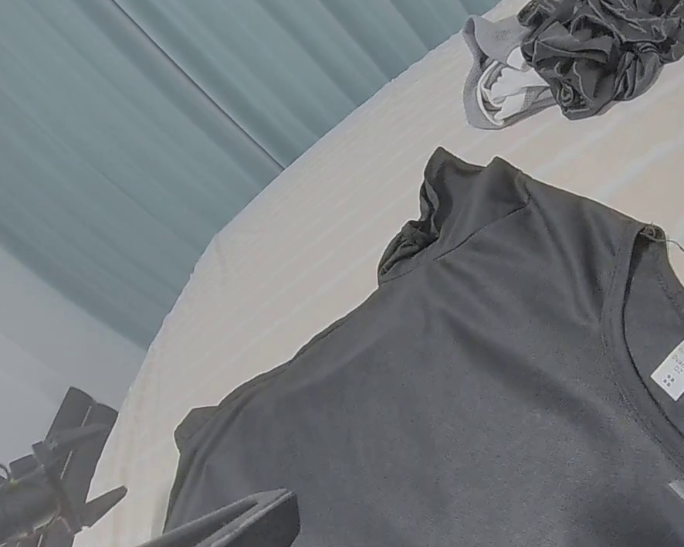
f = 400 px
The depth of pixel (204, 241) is 82.0 inches.
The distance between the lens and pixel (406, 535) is 8.0 inches.
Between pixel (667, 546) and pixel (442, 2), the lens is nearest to pixel (667, 546).
